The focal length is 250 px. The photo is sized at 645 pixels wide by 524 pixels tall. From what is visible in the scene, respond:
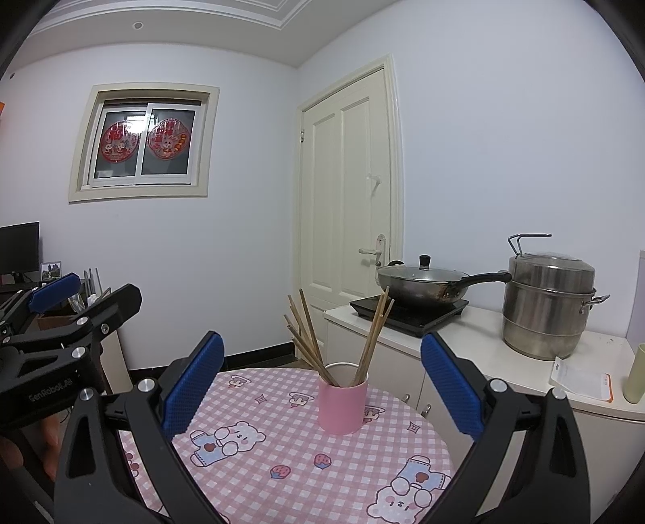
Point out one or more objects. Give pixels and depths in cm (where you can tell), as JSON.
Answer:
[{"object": "steel steamer pot", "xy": [548, 306]}, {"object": "lidded wok", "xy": [423, 282], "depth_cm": 64.7}, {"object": "white counter", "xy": [484, 342], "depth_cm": 53.4}, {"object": "white packet", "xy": [581, 379]}, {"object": "pink checked cloth", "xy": [290, 456], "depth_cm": 29.9}, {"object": "pink cup", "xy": [343, 403], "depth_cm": 34.1}]

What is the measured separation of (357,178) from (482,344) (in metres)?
1.084

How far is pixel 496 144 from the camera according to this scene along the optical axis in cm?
69.9

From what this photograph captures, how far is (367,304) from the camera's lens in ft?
2.498

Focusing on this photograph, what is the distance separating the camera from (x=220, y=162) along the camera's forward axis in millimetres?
1533

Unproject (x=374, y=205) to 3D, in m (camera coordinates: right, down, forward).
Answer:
(0.276, -0.299, 1.251)

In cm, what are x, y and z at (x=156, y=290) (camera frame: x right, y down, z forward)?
(-107.2, 17.7, 137.0)

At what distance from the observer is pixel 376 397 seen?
1.496 ft

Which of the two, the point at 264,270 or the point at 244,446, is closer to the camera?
the point at 244,446

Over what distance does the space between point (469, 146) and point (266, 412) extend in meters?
1.102

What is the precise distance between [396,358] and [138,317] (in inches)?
61.93

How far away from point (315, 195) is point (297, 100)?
3.068 ft

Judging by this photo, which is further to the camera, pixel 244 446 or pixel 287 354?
pixel 287 354

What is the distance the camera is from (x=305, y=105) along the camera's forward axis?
5.482 ft

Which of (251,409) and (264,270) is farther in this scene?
(264,270)

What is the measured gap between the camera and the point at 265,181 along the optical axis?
1.734 metres

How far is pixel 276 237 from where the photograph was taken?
1834mm

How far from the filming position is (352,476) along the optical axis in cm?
25.7
